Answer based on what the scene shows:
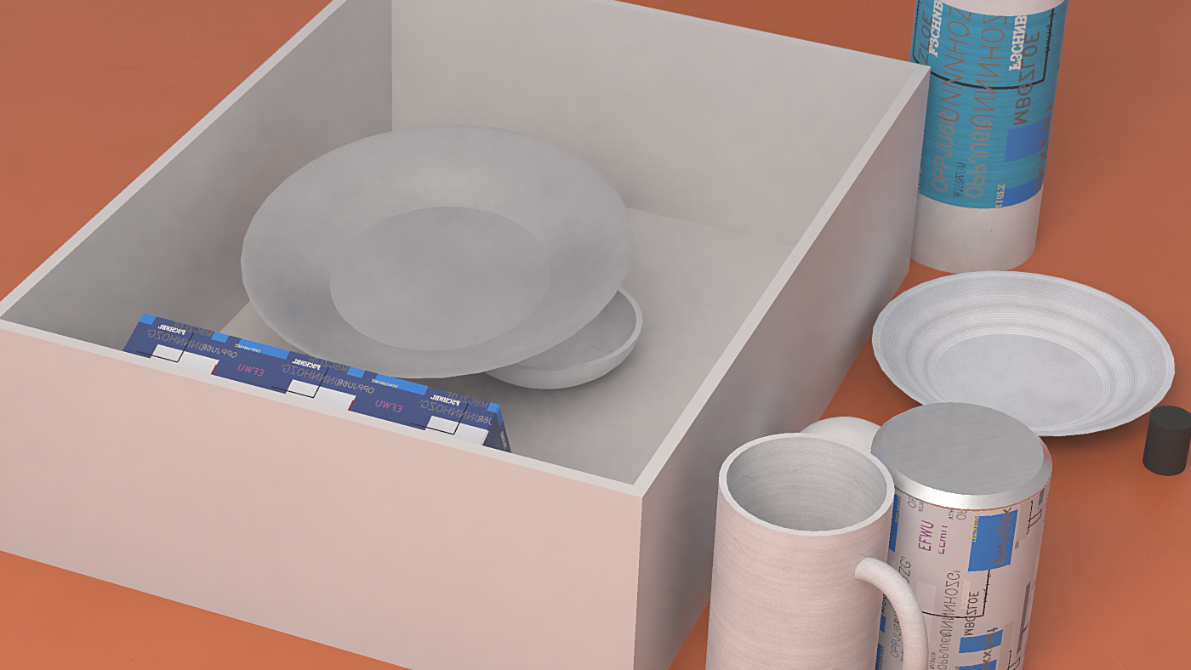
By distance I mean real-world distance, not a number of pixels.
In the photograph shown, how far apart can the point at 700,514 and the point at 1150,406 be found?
269 millimetres

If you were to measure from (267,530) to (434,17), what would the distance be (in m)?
0.409

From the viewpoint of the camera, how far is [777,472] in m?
1.188

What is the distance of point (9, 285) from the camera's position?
146.8 centimetres

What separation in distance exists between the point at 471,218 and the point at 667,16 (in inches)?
6.66

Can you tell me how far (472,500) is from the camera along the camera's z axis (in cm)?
116.3

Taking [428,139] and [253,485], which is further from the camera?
[428,139]

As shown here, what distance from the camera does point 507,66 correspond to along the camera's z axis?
153.2cm

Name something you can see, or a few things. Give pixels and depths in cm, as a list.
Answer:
- plate (1025, 350): 144.1 cm
- can (964, 531): 116.0 cm

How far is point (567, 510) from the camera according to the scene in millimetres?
1147

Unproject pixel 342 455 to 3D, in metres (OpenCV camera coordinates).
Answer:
(-0.103, 0.049, 1.178)

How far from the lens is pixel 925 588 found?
1.179 meters

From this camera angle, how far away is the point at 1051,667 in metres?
1.239

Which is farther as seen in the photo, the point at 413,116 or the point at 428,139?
the point at 413,116

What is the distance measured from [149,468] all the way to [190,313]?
186mm

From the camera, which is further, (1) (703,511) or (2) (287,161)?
(2) (287,161)

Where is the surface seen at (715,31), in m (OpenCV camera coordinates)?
(0.061, -0.155, 1.473)

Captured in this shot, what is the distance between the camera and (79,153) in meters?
1.583
